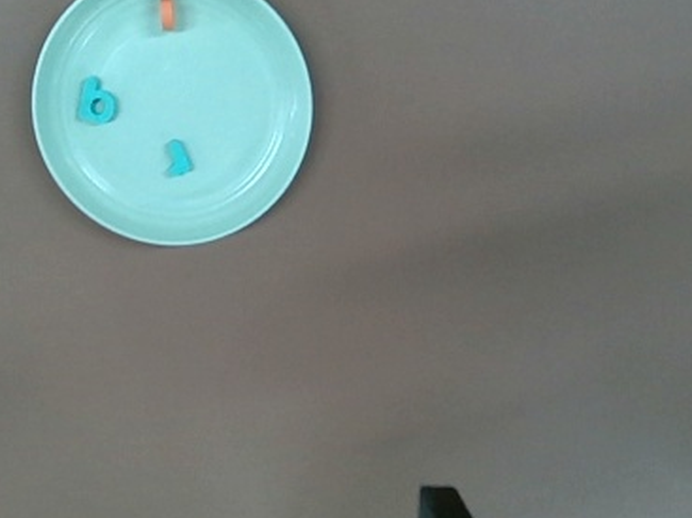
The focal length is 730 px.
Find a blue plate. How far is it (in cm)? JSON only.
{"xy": [172, 130], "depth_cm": 54.4}
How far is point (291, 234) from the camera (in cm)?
57.7
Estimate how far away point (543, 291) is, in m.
0.606
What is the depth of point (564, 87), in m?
0.559
